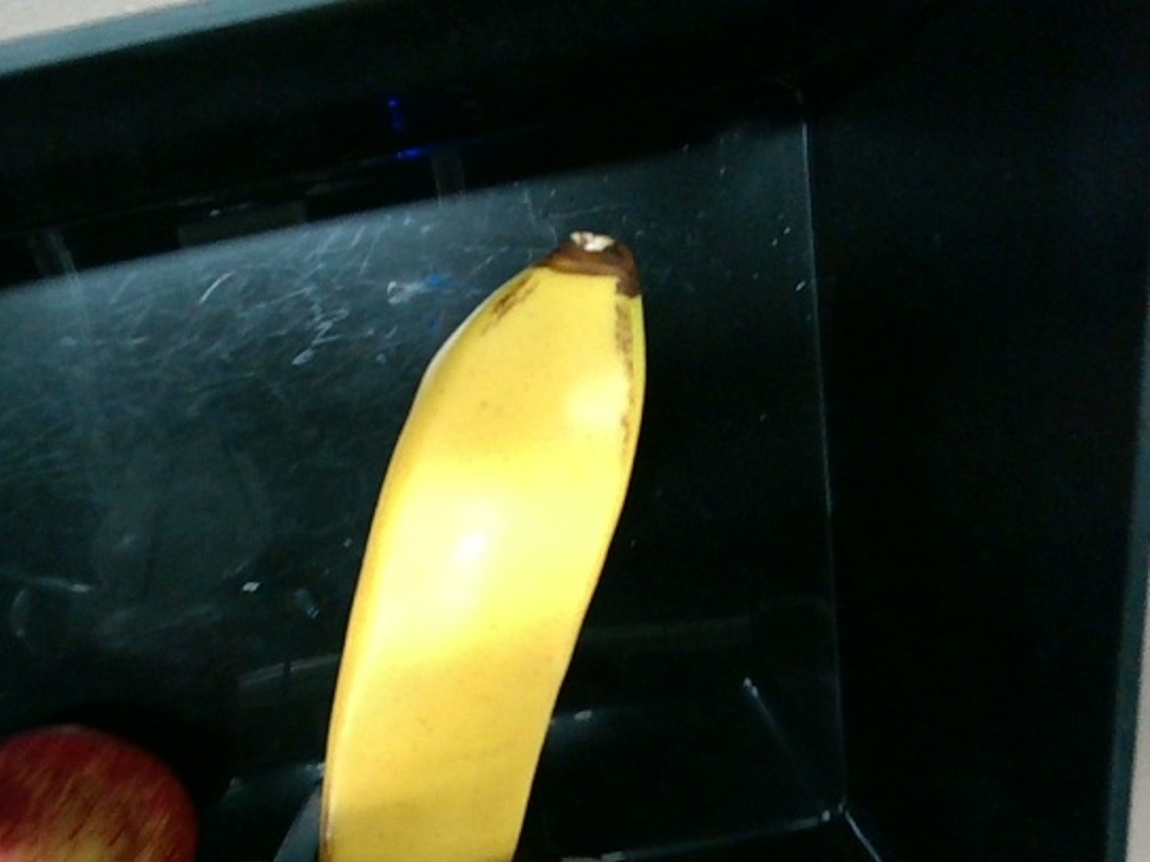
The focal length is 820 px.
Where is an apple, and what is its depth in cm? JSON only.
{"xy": [7, 858], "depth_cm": 18.9}
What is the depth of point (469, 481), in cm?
11.7
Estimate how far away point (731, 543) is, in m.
0.23
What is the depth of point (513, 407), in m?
0.12
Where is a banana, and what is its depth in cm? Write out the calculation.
Pixel: (475, 636)
Opposite edges: (355, 603), (568, 659)
Apparent span = √((568 - 355)² + (659 - 603)²) = 220 px
Physical span ≈ 3.3 cm
Depth = focal length × physical span / apparent span = 820 × 3.3 / 220 = 12.3 cm
